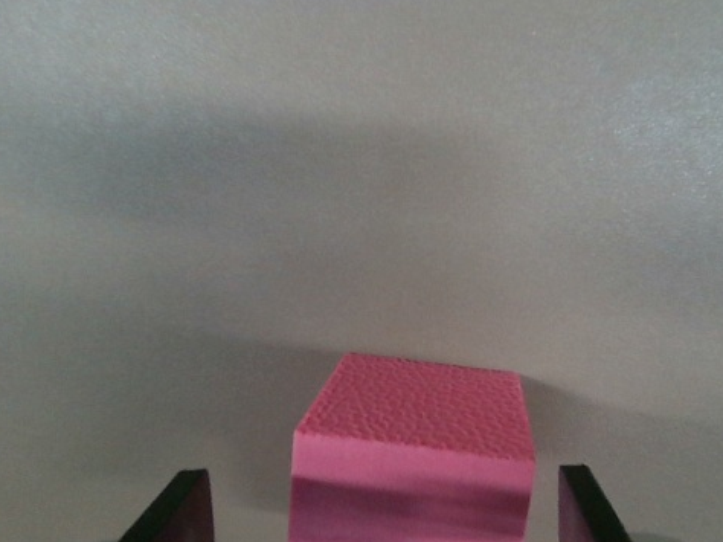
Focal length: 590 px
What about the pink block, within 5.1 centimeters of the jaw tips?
Yes
